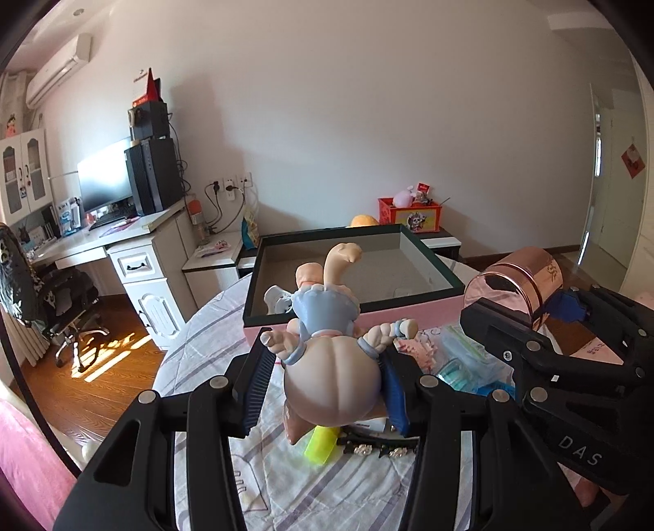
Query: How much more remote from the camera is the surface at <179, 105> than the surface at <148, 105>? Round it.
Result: 24 centimetres
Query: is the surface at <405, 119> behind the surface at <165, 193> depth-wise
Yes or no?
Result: yes
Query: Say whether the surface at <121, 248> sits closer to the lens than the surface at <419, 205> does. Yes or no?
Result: yes
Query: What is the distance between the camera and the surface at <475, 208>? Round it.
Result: 154 centimetres
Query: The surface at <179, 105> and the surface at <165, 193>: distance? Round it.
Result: 57 centimetres
